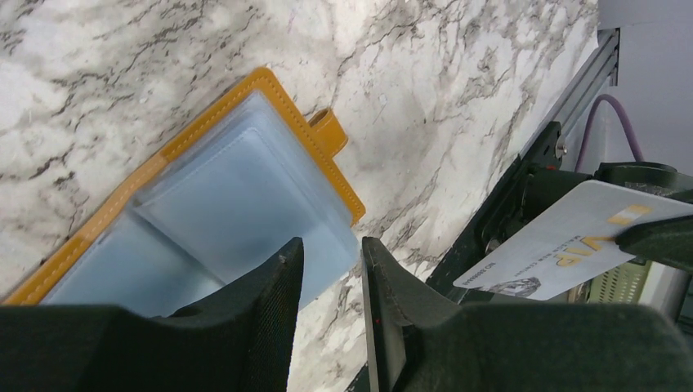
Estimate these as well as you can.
### Should the camera swing left or right to carry the thin white credit card near (561, 251) away from the centre of the view?
(A) left
(B) right
A

### Which side of the image centre is crowded by the thin white credit card near (561, 251), left or right?
(A) right
(B) left
A

